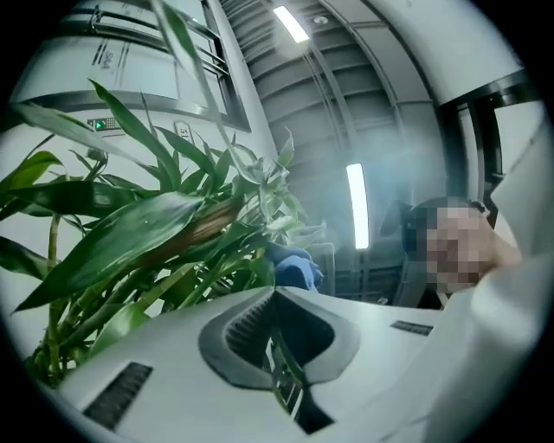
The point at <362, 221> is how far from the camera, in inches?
65.9 inches
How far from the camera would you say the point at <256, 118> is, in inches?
61.2 inches
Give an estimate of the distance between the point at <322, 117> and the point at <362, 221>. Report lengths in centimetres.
165.7 centimetres
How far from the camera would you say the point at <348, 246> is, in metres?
2.158 metres
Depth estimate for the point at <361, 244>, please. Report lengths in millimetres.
1789 millimetres
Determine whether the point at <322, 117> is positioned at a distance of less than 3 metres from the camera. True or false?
true
